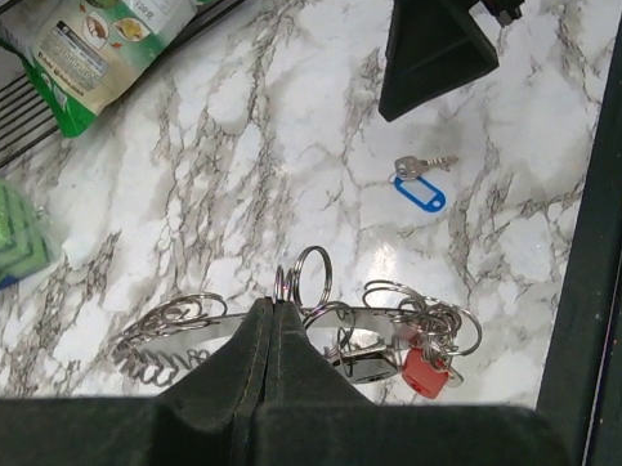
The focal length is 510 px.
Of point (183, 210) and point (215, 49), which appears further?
point (215, 49)

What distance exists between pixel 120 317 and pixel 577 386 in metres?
0.361

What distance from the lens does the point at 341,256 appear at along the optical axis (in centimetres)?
41.9

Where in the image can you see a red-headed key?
(425, 372)

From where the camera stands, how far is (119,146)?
20.16 inches

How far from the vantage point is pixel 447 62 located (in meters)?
0.293

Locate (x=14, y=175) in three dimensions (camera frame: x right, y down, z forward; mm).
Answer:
(-312, -60, 521)

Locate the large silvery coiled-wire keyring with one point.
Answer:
(171, 326)

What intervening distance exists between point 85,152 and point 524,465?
0.554 meters

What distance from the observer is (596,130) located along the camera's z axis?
0.429 meters

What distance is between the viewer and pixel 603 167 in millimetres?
414

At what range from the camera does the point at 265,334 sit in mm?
113

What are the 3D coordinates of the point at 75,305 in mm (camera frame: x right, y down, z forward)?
(-211, 65, 443)

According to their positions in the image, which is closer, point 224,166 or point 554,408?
point 554,408

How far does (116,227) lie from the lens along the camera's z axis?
1.544 ft

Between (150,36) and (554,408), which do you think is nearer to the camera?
(554,408)

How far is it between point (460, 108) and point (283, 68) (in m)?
0.180

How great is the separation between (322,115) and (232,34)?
15.7 cm

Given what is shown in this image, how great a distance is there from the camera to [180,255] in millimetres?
446
